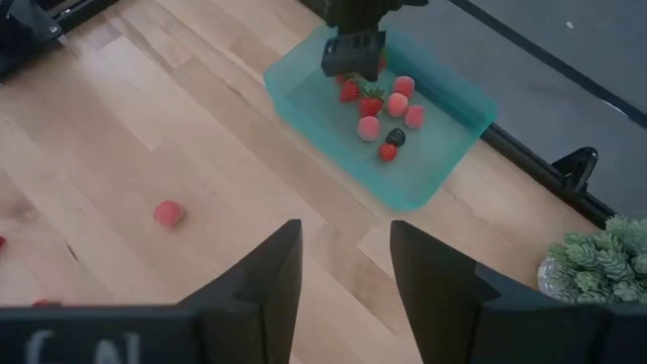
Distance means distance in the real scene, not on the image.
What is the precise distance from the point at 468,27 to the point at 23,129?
176.7 centimetres

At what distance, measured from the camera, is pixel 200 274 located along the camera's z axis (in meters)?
0.391

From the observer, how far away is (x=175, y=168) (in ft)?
1.427

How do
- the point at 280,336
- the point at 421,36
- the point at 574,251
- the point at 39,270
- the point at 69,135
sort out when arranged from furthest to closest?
1. the point at 421,36
2. the point at 69,135
3. the point at 39,270
4. the point at 574,251
5. the point at 280,336

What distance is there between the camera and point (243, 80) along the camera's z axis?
486mm

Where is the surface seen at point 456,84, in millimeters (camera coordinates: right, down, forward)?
(177, -133, 440)

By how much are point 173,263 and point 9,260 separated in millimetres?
190

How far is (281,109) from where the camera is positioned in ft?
1.471

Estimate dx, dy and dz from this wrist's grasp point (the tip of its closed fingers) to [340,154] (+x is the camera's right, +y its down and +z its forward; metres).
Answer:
(0.009, -0.055, 0.303)

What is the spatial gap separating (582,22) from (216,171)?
6.891 feet

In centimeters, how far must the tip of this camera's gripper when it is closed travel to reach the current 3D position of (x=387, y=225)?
32.4

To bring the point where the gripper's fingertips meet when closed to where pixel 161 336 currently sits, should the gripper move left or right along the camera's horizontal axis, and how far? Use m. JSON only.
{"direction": "left", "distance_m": 0.028}

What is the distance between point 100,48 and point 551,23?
2015 mm

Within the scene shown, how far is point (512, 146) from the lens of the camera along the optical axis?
0.459 m

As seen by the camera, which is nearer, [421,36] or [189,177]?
[189,177]

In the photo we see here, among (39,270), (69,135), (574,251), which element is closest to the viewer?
(574,251)

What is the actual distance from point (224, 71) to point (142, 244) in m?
0.269

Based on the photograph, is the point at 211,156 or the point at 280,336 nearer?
the point at 280,336

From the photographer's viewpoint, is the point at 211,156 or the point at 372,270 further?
the point at 211,156

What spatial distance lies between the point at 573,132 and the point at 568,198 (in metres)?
1.278

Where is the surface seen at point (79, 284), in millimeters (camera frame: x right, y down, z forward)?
(-287, 118, 379)

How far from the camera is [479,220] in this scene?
432mm

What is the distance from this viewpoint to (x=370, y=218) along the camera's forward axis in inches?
16.75

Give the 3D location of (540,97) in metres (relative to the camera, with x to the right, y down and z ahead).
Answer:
(0.988, -0.394, 1.489)

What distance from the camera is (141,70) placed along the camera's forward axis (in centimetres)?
48.2

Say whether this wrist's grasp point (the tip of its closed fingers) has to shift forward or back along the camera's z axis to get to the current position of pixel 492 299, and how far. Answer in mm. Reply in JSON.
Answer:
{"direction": "back", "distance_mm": 52}

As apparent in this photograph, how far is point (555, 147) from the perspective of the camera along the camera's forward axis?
4.589 feet
